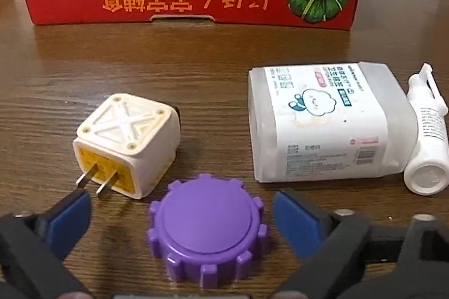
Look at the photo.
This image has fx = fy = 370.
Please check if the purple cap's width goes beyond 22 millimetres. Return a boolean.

True

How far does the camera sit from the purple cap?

148 millimetres

